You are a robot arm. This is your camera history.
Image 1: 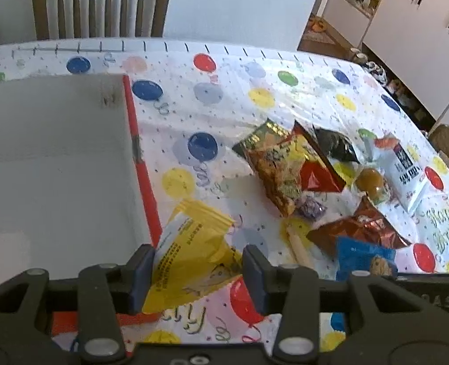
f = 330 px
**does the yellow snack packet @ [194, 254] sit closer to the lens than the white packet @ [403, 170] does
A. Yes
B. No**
A.

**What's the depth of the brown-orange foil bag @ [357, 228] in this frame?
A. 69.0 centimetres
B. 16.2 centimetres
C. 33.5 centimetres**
C.

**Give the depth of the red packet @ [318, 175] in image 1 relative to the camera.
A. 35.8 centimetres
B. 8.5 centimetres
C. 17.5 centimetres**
A.

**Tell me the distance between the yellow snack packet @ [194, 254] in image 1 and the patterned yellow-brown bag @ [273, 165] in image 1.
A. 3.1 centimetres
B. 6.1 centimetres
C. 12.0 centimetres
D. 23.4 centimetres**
D.

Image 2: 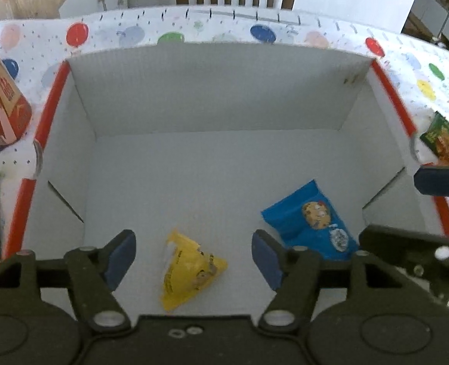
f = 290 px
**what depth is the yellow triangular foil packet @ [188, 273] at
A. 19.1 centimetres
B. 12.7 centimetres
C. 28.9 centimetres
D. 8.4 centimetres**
A.

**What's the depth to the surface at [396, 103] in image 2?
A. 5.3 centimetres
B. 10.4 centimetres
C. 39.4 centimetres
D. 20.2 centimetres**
D.

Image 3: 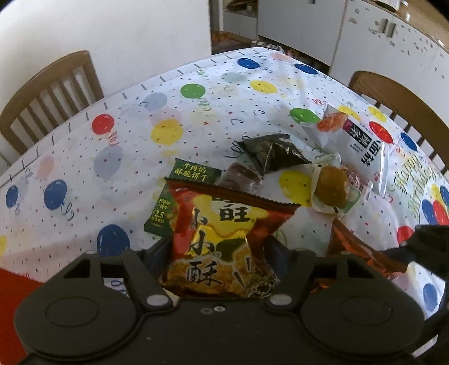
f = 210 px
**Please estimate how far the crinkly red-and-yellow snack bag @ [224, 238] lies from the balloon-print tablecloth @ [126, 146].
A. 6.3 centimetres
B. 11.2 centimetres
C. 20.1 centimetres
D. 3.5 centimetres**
C.

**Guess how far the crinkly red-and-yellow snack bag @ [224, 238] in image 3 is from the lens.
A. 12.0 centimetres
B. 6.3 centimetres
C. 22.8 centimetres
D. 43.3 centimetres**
A.

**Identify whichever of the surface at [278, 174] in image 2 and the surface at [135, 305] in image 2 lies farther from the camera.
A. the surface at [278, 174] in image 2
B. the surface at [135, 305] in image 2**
A.

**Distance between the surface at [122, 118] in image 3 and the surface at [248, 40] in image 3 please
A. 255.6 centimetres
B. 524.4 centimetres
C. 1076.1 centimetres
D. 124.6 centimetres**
A.

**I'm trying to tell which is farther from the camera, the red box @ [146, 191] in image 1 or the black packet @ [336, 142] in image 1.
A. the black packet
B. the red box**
A.

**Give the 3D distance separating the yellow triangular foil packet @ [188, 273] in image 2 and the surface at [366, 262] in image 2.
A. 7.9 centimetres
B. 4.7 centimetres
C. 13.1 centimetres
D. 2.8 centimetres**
C.

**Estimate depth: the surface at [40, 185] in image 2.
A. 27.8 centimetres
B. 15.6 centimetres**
B.

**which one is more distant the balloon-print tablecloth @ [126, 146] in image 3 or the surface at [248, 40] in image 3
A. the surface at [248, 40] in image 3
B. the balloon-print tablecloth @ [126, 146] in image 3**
A.

